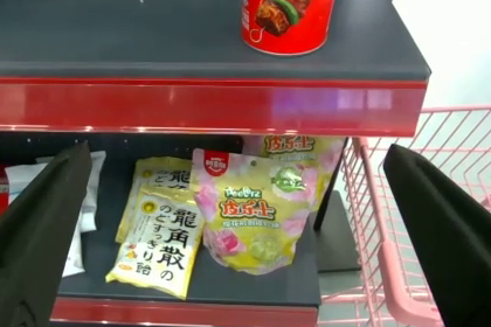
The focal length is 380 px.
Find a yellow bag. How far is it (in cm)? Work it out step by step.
Location: (154, 263)
Edges: (128, 231), (196, 248)
Size in the image = sqrt((196 - 128)**2 + (248 - 231)**2) = 70 px
Physical size ~ 12.0 cm
Depth = focal length * physical size / size in the image = 380 * 12.0 / 70 = 65.1 cm
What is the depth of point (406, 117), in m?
0.28
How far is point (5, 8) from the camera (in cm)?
34.5
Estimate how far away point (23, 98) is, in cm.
27.4
